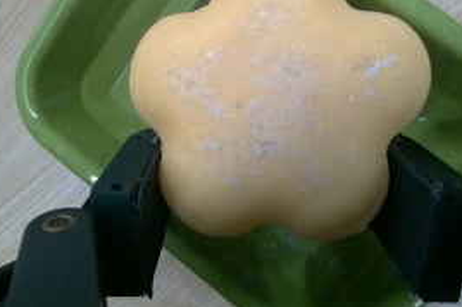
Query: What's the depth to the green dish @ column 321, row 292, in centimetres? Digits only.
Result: 12.0
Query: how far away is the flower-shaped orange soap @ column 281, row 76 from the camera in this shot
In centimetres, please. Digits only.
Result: 6.9
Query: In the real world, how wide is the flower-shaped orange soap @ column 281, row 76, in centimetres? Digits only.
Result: 5.7
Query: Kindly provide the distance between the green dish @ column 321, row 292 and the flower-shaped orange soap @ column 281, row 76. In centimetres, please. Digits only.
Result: 8.1
